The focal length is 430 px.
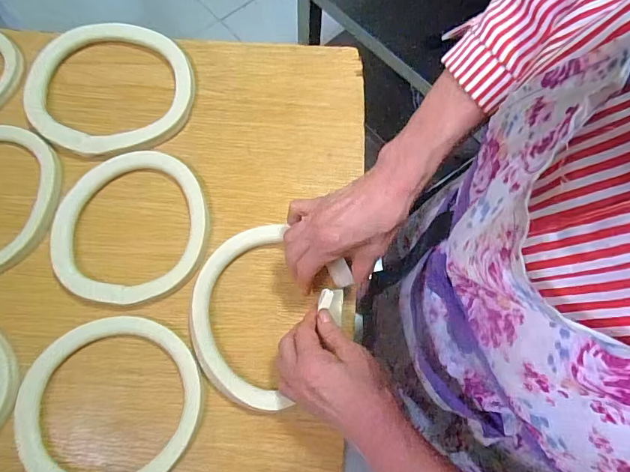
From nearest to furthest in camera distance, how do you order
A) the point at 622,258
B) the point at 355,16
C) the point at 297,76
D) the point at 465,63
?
1. the point at 622,258
2. the point at 465,63
3. the point at 297,76
4. the point at 355,16

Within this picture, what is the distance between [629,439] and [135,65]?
1.989 feet

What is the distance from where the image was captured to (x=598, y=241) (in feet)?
0.586

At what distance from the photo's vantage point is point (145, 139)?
0.508 metres

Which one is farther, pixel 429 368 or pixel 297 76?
pixel 297 76

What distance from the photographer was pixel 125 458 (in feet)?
1.326

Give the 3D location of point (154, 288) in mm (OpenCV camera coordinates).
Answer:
(-172, 56, 454)

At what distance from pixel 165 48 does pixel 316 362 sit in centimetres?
44.8

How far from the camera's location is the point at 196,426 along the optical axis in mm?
413

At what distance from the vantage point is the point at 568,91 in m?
0.200

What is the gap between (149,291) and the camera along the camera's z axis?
1.482 ft

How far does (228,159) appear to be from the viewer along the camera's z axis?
508 millimetres

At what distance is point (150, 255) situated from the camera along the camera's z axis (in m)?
0.470

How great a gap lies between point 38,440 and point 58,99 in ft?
1.297

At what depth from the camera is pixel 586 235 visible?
18.2 cm

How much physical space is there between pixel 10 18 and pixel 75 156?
1906 mm

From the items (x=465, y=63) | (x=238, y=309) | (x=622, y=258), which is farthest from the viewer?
(x=238, y=309)

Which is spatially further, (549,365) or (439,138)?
(439,138)

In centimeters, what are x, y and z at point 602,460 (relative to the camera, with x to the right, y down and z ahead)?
(12.5, 9.8, 18.5)

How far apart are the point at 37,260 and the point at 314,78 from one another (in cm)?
39.0

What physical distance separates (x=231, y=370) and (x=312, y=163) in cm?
24.7

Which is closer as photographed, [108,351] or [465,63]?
[465,63]

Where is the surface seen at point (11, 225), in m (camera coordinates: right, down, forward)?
(-0.344, -0.011, 0.482)
